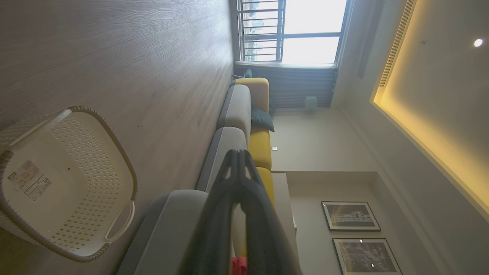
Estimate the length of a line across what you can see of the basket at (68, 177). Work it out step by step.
Real size ≈ 28.1 cm
Edge pixels: (68, 108), (68, 258)
Size in pixels = 258 - 108 = 150 px
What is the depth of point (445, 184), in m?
1.758
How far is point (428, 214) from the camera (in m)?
1.872
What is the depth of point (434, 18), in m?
2.184
